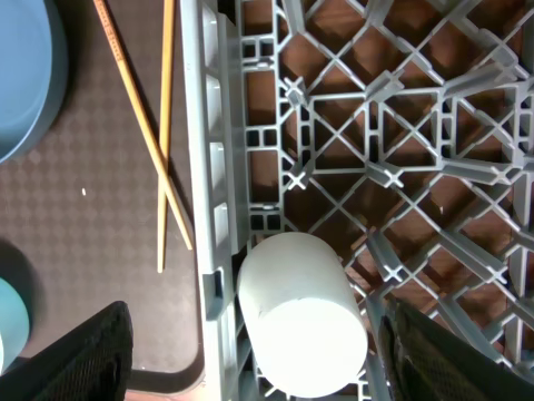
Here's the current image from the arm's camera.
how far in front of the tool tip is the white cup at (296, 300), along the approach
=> Looks like 7 centimeters.
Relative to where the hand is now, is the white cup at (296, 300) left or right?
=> The answer is right.
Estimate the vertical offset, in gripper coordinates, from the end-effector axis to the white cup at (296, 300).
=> Move the gripper 5 centimeters down.
